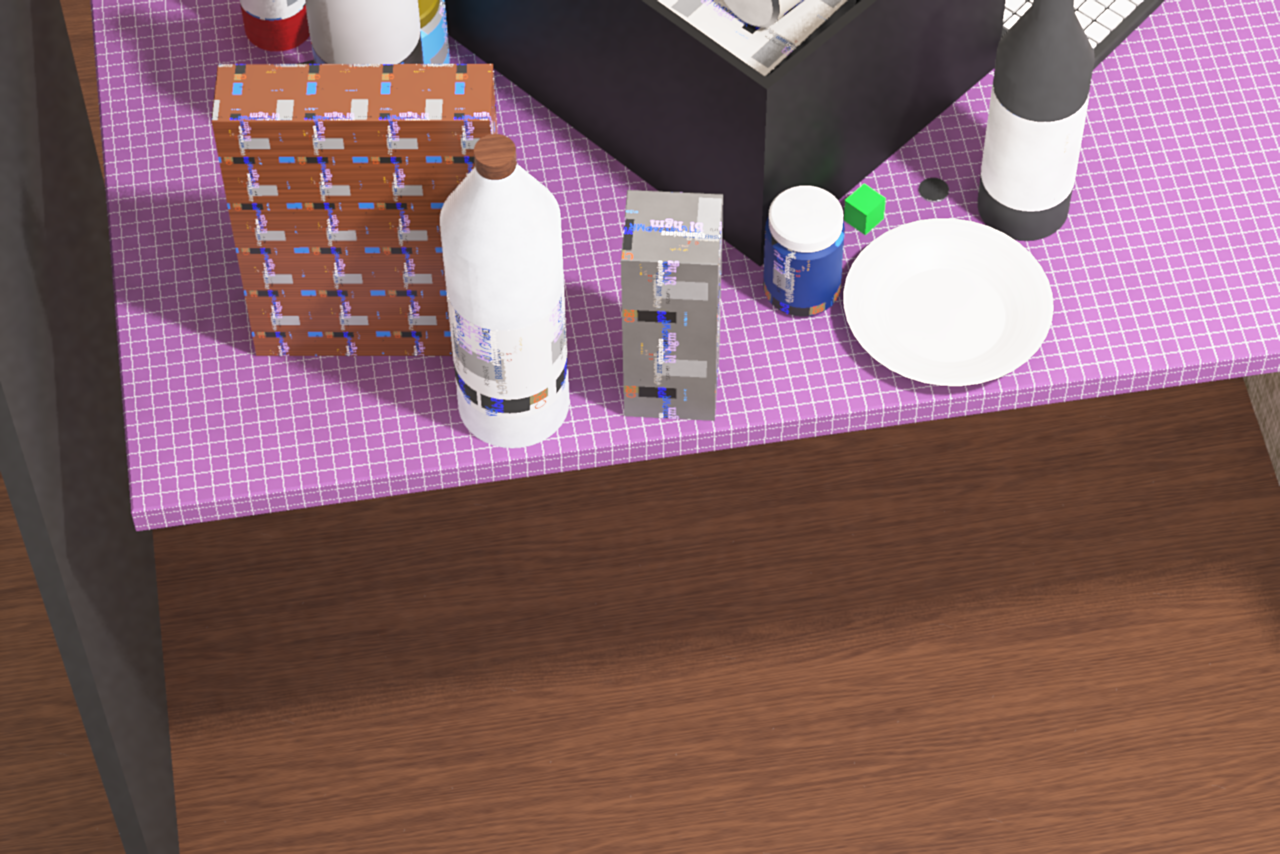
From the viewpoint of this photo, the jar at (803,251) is 238 centimeters away.
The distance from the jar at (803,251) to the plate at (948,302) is 15 centimeters.
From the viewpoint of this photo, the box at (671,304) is 228 centimeters away.
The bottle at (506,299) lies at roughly 223 centimeters from the camera.
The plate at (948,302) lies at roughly 246 centimeters from the camera.
